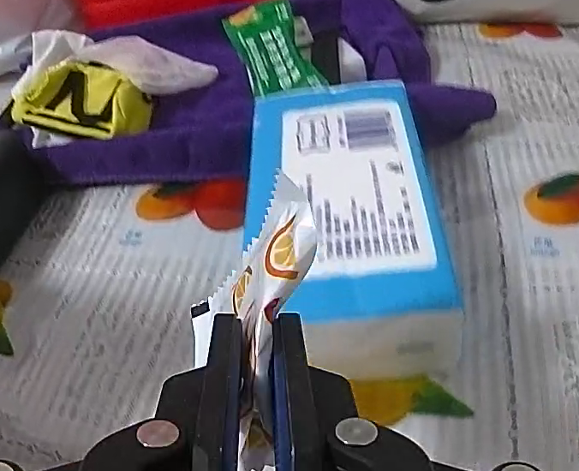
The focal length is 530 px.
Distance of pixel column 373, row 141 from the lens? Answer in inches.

10.2 inches

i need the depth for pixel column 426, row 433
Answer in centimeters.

21.1 centimeters

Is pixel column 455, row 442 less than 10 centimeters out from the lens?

no

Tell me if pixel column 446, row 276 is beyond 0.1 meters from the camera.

yes

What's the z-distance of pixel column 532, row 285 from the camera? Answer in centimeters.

25.3 centimeters

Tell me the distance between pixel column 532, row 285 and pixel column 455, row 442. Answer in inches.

3.7 inches

